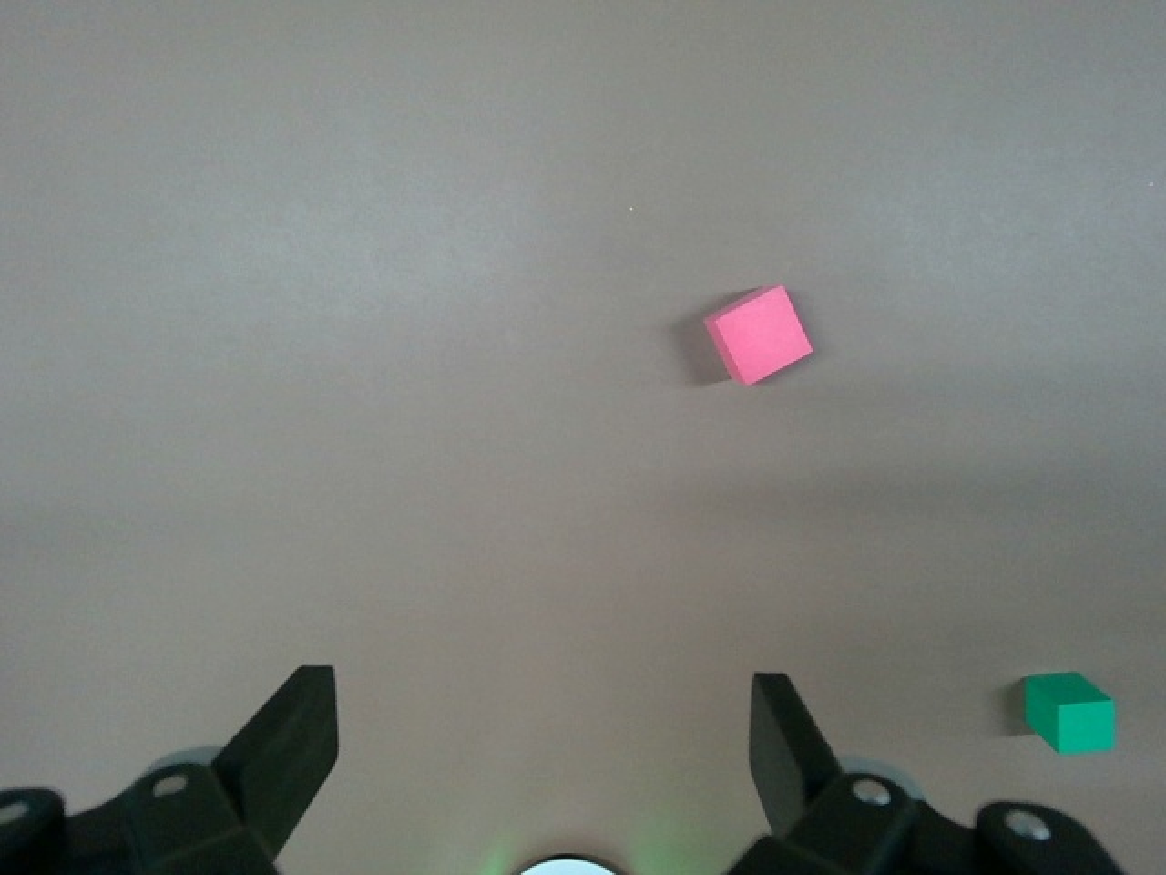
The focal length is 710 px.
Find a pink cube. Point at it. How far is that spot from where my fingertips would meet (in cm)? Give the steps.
Where the fingertips would meet: pixel (544, 712), depth ~ 16.4 cm
Pink cube: pixel (758, 336), depth ~ 55.9 cm
Ahead = object depth - fingertip depth = 55.9 - 16.4 = 39.5 cm
Right of the fingertips ~ 14.5 cm
Down from the fingertips ~ -14.9 cm
Straight-line distance = sqrt(ahead**2 + right**2 + down**2) = sqrt(39.5**2 + 14.5**2 + (-14.9)**2) = 44.6 cm
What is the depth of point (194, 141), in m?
0.593
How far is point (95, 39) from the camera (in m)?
0.579
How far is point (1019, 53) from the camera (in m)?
0.568
